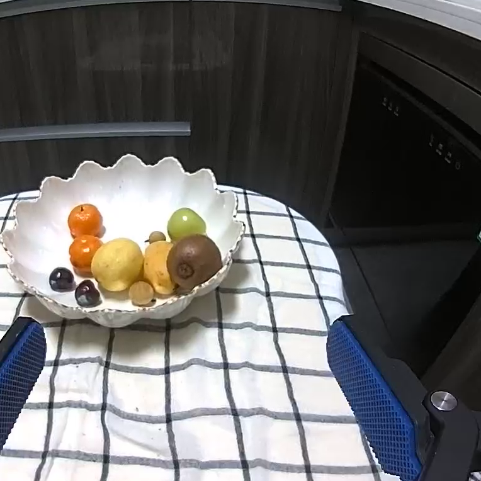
A speaker who always confuses left and right asks for 'the left one' of the green fruit located at 184,222 and the dishwasher in this picture. Which do they actually want, the dishwasher or the green fruit located at 184,222? -> the dishwasher
If the arm picks up the dishwasher and sets it down on the brown kiwi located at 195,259, is its sideways motion in the image leftward? -> yes
